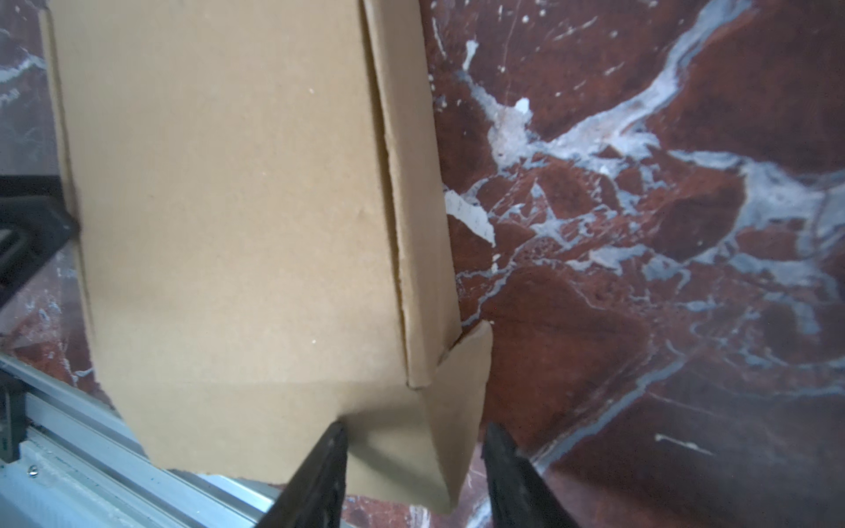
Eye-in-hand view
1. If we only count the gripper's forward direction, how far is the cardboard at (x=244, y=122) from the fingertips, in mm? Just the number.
39
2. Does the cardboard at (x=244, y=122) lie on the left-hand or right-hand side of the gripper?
left
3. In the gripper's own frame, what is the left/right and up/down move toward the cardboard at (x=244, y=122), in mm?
54 left, then 84 up
